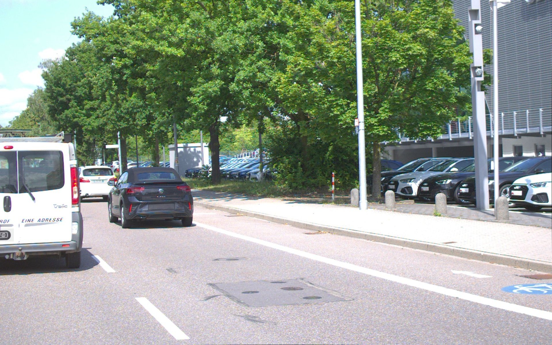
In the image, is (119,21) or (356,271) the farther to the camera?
(119,21)

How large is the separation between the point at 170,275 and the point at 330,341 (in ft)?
19.3

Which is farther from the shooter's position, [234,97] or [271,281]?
[234,97]

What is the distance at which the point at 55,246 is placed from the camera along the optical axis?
14.0m

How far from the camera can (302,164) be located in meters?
38.1

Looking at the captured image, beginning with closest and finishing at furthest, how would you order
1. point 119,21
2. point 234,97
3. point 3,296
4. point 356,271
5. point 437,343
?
1. point 437,343
2. point 3,296
3. point 356,271
4. point 234,97
5. point 119,21

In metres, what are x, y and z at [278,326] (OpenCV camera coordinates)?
(0.04, 1.48, 9.30)

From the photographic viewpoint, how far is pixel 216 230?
76.4ft

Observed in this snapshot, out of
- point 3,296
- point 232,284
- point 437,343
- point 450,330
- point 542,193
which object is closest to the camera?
point 437,343

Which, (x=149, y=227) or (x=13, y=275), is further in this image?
(x=149, y=227)

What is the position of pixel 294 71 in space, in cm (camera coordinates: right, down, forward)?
(71, -333, 3394)

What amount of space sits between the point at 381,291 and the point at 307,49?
72.6 feet

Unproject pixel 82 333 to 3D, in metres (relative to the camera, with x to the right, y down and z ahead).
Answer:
(-1.78, 1.51, 9.11)

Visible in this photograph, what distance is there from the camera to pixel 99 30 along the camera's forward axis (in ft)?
158

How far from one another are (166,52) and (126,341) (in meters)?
31.1

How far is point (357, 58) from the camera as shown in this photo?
89.8 feet

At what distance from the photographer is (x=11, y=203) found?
13866mm

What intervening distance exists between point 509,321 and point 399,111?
1891cm

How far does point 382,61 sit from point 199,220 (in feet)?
25.4

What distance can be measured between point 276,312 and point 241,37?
23.5 meters

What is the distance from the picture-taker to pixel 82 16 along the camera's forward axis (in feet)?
160

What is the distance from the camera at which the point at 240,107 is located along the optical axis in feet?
131

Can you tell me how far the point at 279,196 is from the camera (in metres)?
36.1
